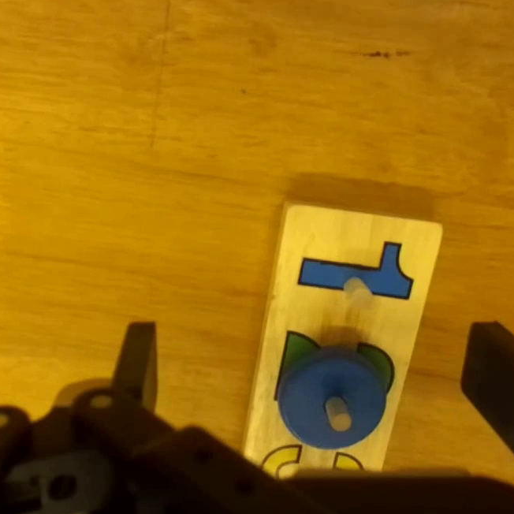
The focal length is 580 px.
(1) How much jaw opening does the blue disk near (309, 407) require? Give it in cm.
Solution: It's about 3.9 cm across.
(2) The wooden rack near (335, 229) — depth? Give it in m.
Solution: That's 0.203 m.
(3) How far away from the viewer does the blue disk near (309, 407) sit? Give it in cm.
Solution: About 21.2 cm from the camera.
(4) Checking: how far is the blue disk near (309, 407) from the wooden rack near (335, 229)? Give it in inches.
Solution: Around 2.6 in.
